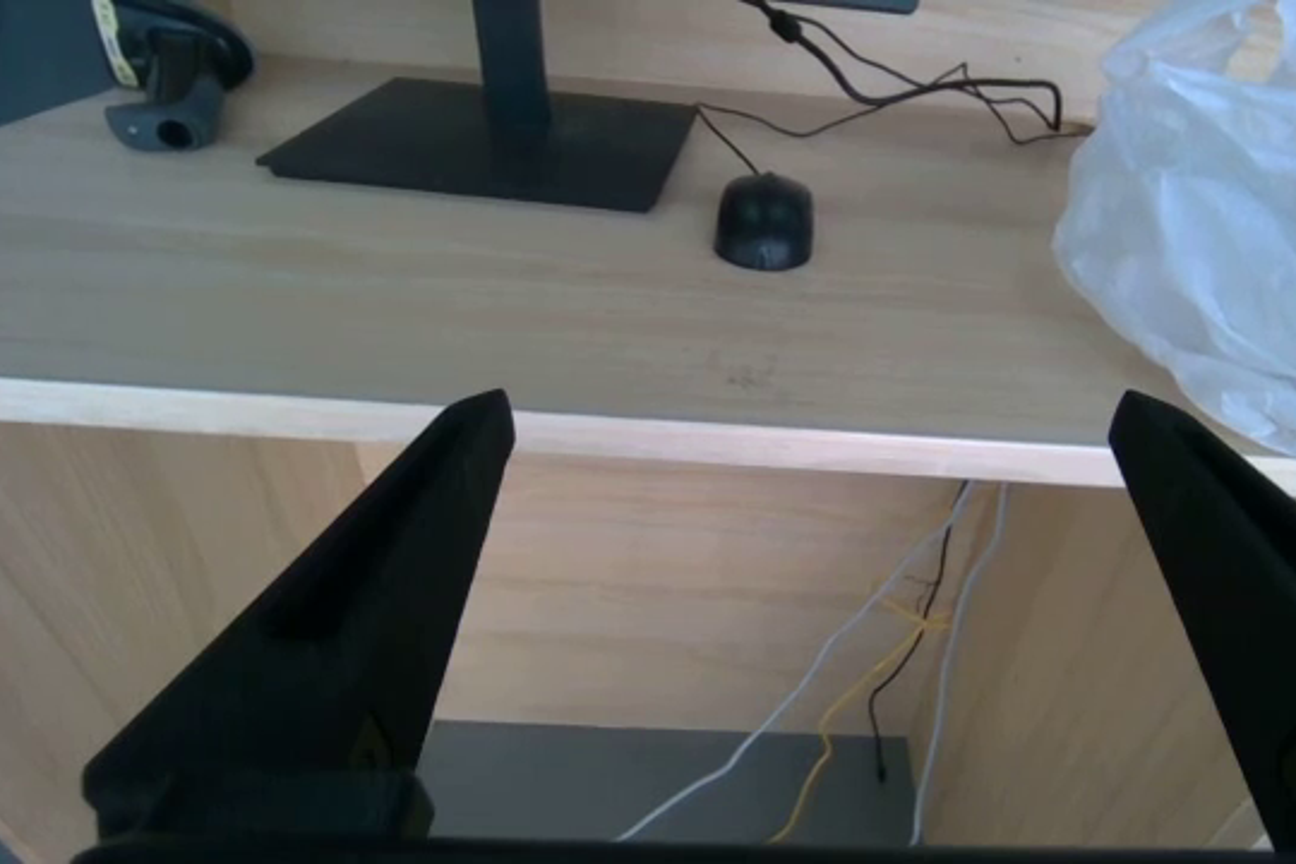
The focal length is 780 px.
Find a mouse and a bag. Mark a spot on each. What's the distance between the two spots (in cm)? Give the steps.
Mouse: pixel (764, 241), depth ≈ 38.3 cm
Bag: pixel (1292, 241), depth ≈ 27.4 cm
Offset in the image plane ≈ 18.9 cm
Depth offset = 38.3 - 27.4 = 10.9 cm
Distance = √(offset in the image plane² + depth offset²) = √(18.9² + 10.9²) = 21.8 cm
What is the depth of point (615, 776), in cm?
110.3
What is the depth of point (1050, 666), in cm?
72.6
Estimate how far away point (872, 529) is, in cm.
93.0
